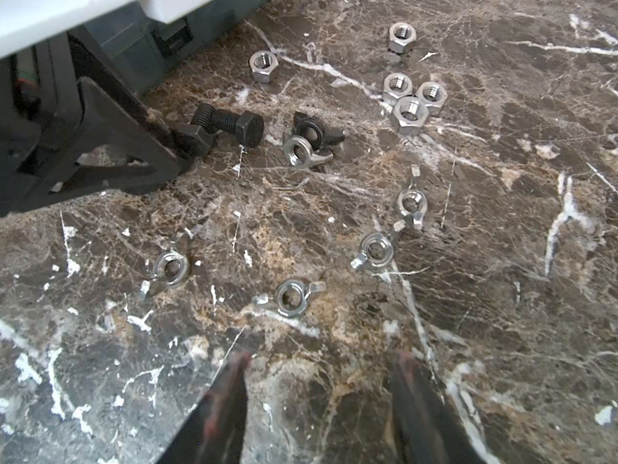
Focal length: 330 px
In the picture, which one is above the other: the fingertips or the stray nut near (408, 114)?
the stray nut near (408, 114)
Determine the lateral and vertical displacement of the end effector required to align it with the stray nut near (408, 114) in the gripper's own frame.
right 6.5 cm / up 2.5 cm
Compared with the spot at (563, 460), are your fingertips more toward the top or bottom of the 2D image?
top
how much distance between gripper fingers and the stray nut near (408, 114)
19.2 cm
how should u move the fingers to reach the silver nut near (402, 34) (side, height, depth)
right 6.8 cm / up 7.2 cm / forward 23.5 cm
